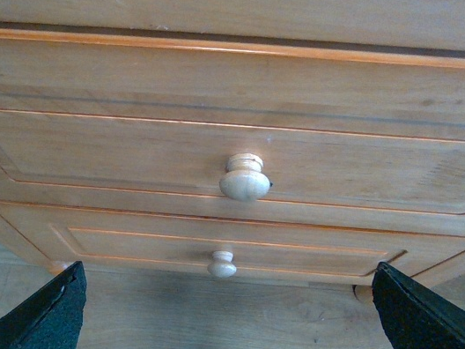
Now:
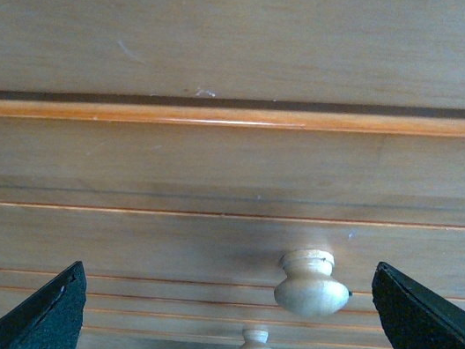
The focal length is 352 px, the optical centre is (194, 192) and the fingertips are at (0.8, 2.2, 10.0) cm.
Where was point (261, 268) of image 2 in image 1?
[214, 173]
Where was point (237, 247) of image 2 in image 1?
[195, 151]
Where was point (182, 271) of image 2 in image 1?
[159, 178]
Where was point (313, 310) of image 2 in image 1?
[244, 192]
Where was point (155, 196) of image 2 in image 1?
[136, 104]
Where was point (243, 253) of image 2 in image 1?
[200, 157]
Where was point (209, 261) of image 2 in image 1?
[177, 167]
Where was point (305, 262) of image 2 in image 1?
[241, 161]
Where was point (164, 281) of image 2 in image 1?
[148, 189]
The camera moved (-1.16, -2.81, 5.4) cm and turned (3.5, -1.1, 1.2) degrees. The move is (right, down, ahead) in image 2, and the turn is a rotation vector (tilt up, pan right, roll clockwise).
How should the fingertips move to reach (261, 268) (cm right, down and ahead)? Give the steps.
In image 1: (214, 173)
Lens distortion: small
With the camera's turn undone = (214, 173) rotated by (-3.5, 1.1, -1.2) degrees = (221, 194)
Shift in y = 194 - 268 = -74 px
Pixels from centre = 194 - 192 = 2 px
Depth = (focal length · move down - pixels from centre · move ahead) / shift = (352 · (-2.81) - 2 · 5.4) / (-74) = (-989.12 - 10.8) / (-74) = -999.92 / (-74) = 13.5 cm
Right of the camera = (x - centre x) · depth / focal length = (261 - 194) · 13.5 / 352 = 2.6 cm
Down from the camera = (y - centre y) · depth / focal length = (268 - 192) · 13.5 / 352 = 2.9 cm
From the fingertips = (right, down, depth) - fingertips = (2.6, 2.9, 13.5) - (0.8, 2.2, 10.0) = (1.8, 0.7, 3.5) cm
Would the fingertips close on that exact spot? no
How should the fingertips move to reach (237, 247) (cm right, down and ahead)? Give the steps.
In image 1: (195, 151)
Lens distortion: small
With the camera's turn undone = (195, 151) rotated by (-3.5, 1.1, -1.2) degrees = (201, 173)
Shift in y = 173 - 247 = -74 px
Pixels from centre = 173 - 192 = -19 px
Depth = (focal length · move down - pixels from centre · move ahead) / shift = (352 · (-2.81) - (-19) · 5.4) / (-74) = (-989.12 - (-102.6)) / (-74) = -886.52 / (-74) = 12.0 cm
Right of the camera = (x - centre x) · depth / focal length = (237 - 194) · 12.0 / 352 = 1.5 cm
Down from the camera = (y - centre y) · depth / focal length = (247 - 192) · 12.0 / 352 = 1.9 cm
From the fingertips = (right, down, depth) - fingertips = (1.5, 1.9, 12.0) - (0.8, 2.2, 10.0) = (0.7, -0.3, 2.0) cm
Would the fingertips close on that exact spot? no
